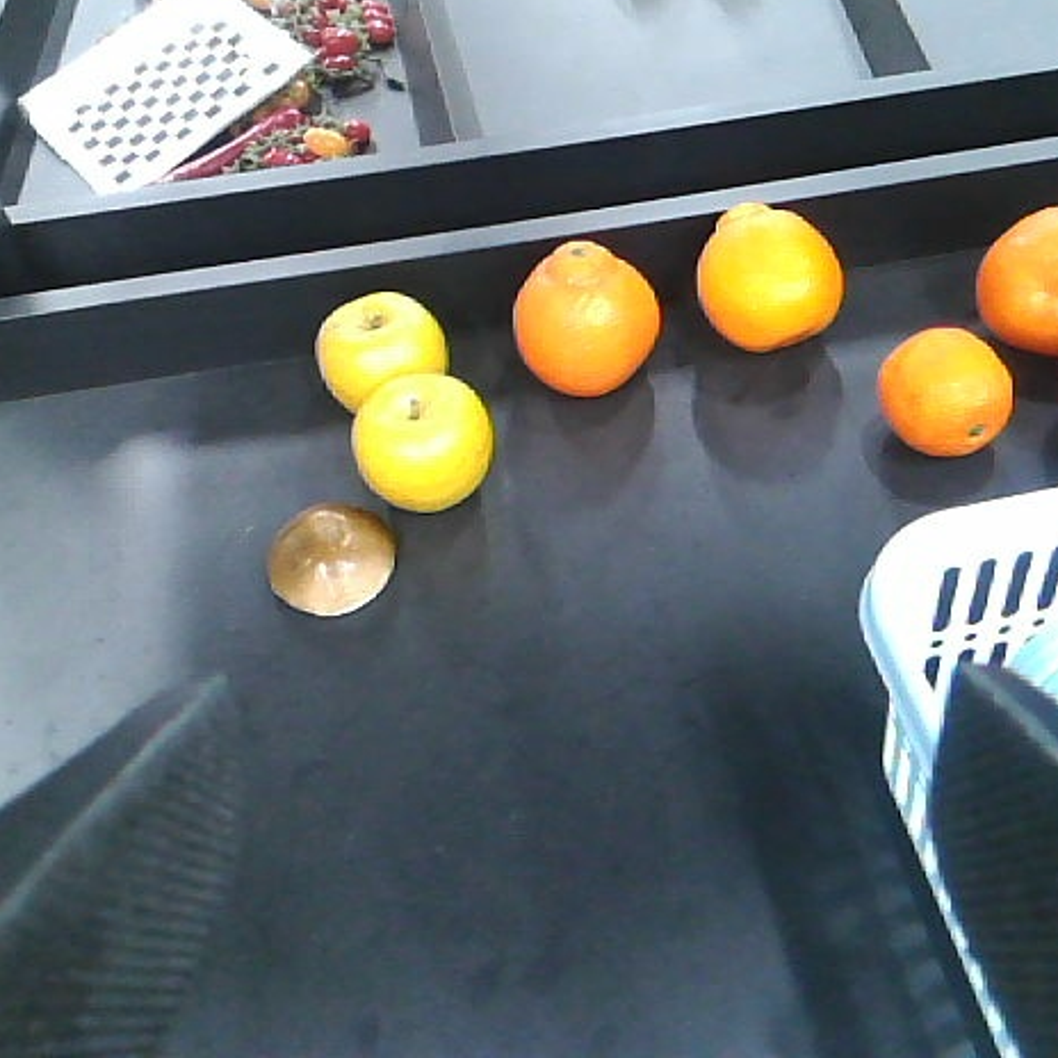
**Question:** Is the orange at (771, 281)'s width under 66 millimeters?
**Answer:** no

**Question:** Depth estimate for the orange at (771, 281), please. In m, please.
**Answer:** 0.688 meters

